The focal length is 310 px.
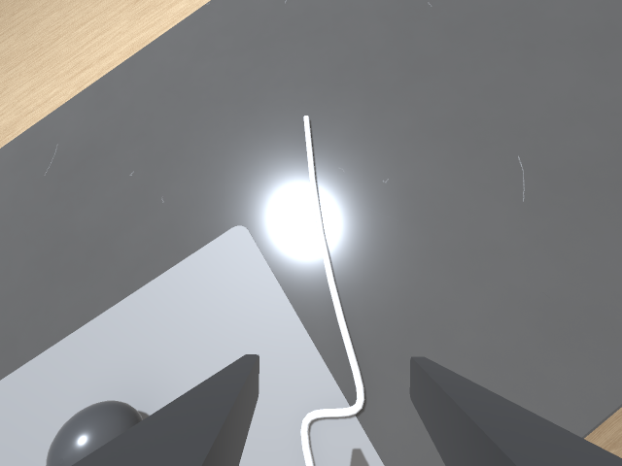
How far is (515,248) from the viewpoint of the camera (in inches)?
9.23

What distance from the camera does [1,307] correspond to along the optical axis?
1.015 feet

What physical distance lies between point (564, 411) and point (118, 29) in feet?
6.389

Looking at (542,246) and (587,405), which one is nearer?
(587,405)

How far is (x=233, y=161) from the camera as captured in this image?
312 millimetres

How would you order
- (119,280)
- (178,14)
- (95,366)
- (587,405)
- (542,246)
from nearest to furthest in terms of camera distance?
1. (587,405)
2. (542,246)
3. (95,366)
4. (119,280)
5. (178,14)

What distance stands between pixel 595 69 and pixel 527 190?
0.432ft

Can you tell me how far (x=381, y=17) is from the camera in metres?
0.336

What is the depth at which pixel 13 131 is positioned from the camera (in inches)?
53.54

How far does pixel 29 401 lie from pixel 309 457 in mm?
247

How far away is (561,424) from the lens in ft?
0.642

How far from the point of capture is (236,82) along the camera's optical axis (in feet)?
1.140

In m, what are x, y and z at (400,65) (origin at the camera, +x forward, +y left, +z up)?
(0.311, -0.089, 0.166)

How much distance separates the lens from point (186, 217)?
30.1cm

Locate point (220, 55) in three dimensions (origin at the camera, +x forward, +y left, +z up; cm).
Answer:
(36.6, 10.6, 20.7)

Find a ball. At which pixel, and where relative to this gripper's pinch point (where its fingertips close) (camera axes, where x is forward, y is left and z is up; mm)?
[90,431], offset (75, 150, -70)

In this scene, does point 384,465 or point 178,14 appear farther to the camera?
point 178,14

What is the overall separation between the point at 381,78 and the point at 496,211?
168mm
